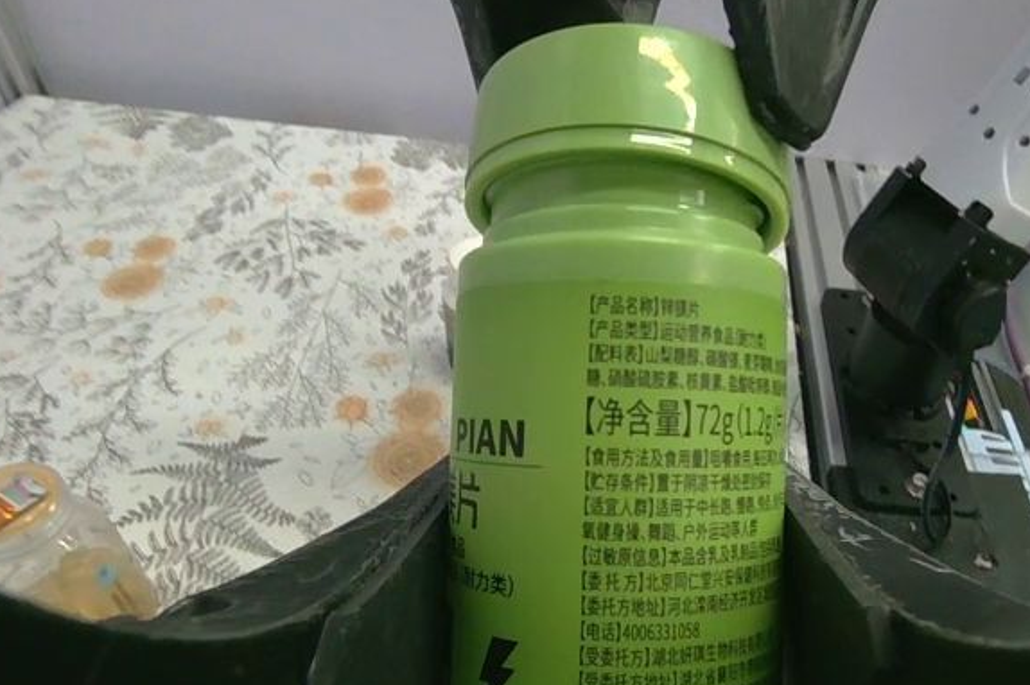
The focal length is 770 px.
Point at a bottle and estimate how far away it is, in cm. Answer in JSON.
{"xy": [619, 327], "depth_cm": 9.4}
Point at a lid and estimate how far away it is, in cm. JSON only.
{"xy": [603, 88], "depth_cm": 9.7}
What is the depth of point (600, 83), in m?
0.097
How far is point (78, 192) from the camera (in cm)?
61.1
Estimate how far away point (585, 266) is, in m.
0.095
